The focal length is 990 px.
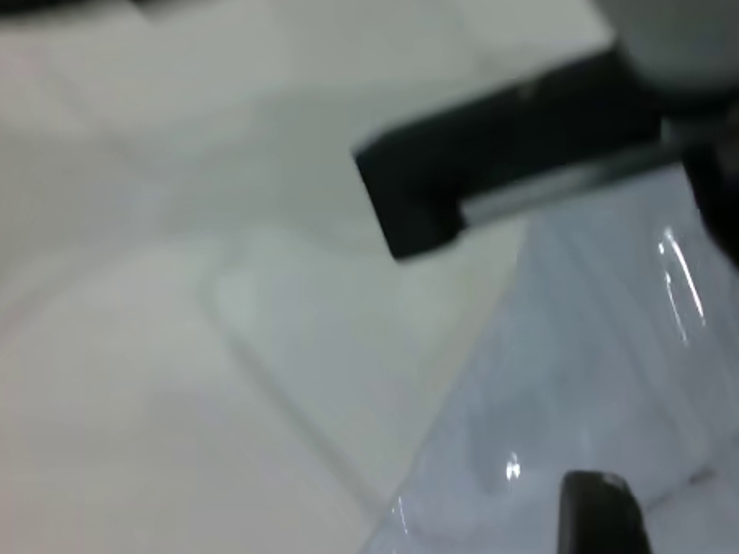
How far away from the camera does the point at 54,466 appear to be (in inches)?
13.38

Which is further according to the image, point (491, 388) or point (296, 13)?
point (296, 13)

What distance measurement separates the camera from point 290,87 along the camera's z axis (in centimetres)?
39.6

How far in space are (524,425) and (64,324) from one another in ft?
0.55

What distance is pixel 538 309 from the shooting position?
337 millimetres

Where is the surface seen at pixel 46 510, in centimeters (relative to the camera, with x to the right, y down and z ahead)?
(-10.6, 7.7, 33.4)

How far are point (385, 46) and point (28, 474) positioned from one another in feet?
0.68

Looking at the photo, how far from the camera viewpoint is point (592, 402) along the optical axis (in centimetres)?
32.0

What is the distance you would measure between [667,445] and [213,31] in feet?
0.80

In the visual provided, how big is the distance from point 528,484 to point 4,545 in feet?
0.56

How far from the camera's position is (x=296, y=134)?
0.39 metres

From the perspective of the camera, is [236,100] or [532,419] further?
[236,100]

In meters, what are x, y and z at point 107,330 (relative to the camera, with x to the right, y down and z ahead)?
(-0.093, 0.019, 0.360)

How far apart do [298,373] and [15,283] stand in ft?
0.38

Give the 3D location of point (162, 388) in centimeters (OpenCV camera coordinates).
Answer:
(-7.1, 3.8, 34.7)

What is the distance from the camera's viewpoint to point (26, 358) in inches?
14.16

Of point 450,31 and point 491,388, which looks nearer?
point 491,388

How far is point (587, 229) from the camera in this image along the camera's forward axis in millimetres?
345

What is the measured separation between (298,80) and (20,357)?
148mm

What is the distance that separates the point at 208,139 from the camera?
39.1cm

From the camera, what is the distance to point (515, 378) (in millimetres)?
328
